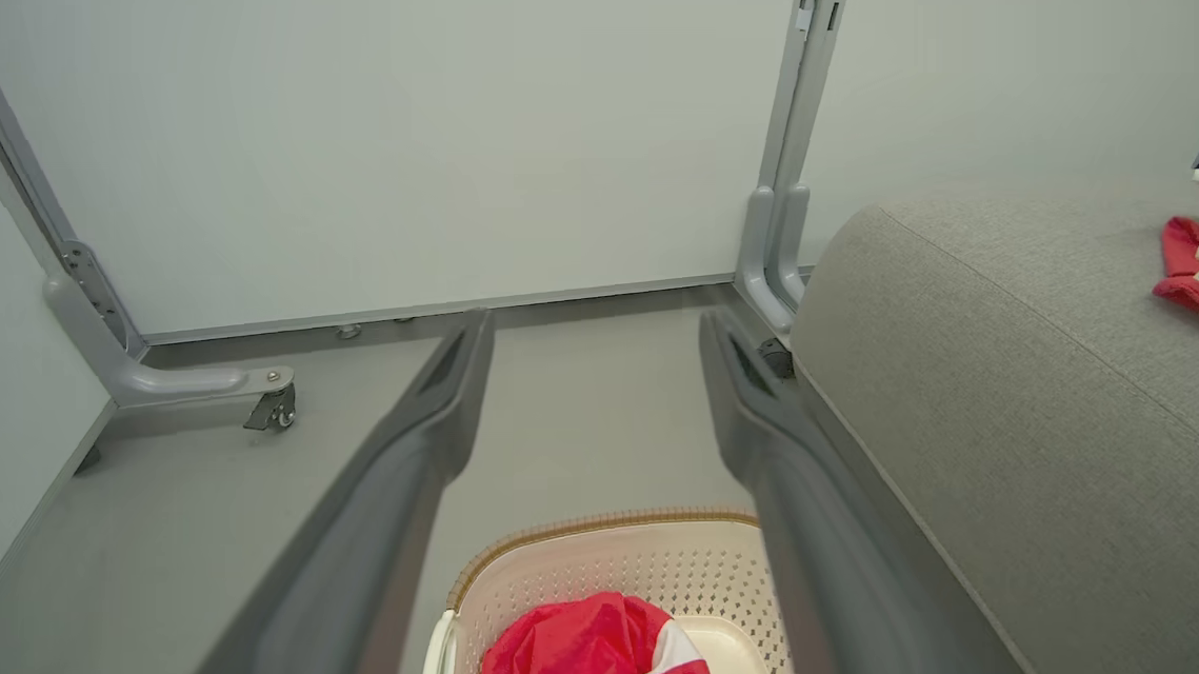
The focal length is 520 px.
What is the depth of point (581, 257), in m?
0.815
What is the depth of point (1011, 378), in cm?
38.2
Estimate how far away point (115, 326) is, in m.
0.698
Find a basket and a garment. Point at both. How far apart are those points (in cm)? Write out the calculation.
Basket: at (677, 557), depth ≈ 45.9 cm
Garment: at (593, 647), depth ≈ 41.8 cm
Difference across the image ≈ 9.4 cm
Depth difference = 45.9 - 41.8 = 4.1 cm
Straight-line distance = √(difference across the image² + depth difference²) = √(9.4² + 4.1²) = 10.3 cm
